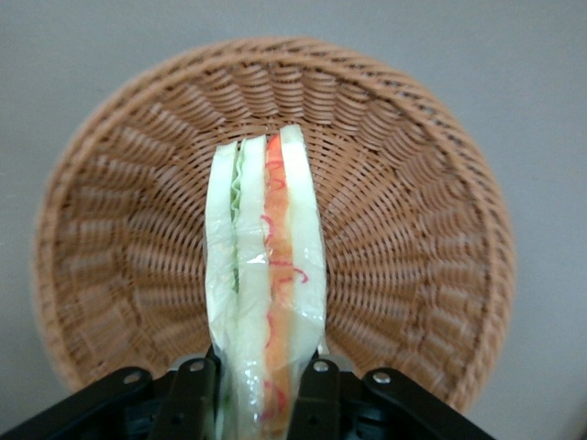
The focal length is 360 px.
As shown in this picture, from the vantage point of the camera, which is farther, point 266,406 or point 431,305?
point 431,305

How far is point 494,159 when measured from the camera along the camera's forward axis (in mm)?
260

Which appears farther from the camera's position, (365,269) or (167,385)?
(365,269)

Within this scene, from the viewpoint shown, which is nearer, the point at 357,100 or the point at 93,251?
the point at 357,100

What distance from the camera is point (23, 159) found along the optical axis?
25.5 centimetres

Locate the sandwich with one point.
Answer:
[267,276]

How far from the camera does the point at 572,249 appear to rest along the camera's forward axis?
0.271 m

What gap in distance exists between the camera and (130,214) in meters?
0.250

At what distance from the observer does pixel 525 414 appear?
0.291m

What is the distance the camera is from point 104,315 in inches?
9.72

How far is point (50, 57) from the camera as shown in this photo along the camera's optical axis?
0.245 meters

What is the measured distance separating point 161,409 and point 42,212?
0.172 m

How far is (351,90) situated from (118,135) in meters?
0.139

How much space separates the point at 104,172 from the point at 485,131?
10.30 inches

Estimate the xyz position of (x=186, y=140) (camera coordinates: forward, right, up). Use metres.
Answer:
(0.241, -0.074, 0.057)

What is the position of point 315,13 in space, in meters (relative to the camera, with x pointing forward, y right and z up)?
(0.243, 0.014, 0.146)

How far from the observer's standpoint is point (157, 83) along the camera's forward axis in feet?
0.641

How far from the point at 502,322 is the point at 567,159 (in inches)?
5.44
